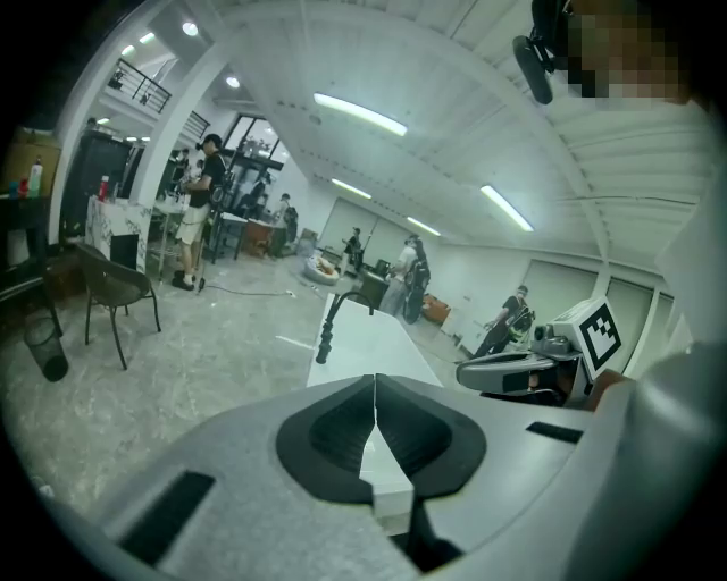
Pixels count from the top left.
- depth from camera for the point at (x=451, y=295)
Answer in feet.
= 15.4
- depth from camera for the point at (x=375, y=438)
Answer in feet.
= 1.4
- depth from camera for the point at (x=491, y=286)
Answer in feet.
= 12.0
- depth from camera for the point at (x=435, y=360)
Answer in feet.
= 8.5
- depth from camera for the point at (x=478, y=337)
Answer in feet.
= 10.4
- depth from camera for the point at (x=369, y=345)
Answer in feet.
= 3.3
